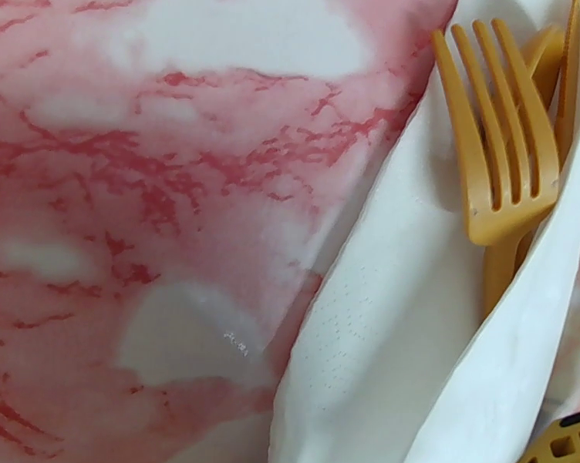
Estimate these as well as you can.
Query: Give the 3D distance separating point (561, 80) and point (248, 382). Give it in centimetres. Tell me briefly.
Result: approx 10.3 centimetres
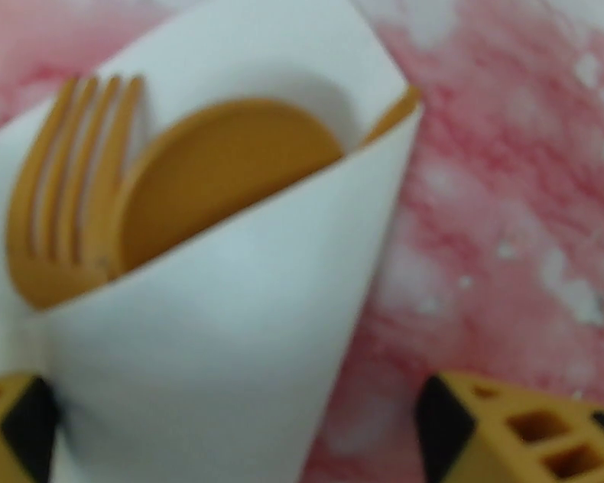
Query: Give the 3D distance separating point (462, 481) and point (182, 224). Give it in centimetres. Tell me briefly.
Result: approx 7.0 centimetres
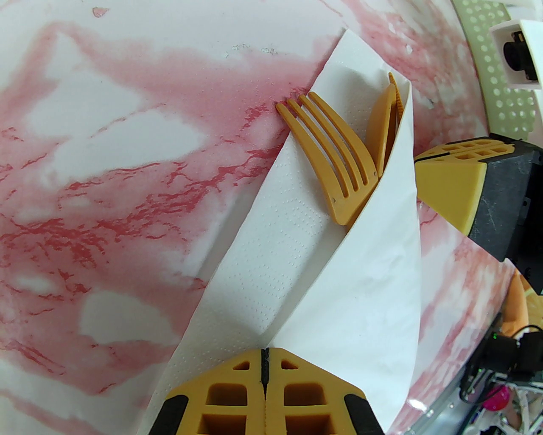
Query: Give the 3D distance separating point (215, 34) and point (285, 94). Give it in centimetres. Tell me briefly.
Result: approx 3.3 centimetres
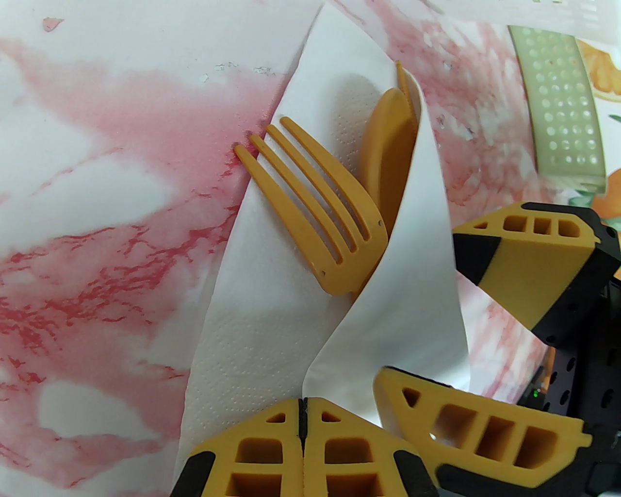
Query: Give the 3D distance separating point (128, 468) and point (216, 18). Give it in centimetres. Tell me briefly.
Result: approx 12.3 centimetres
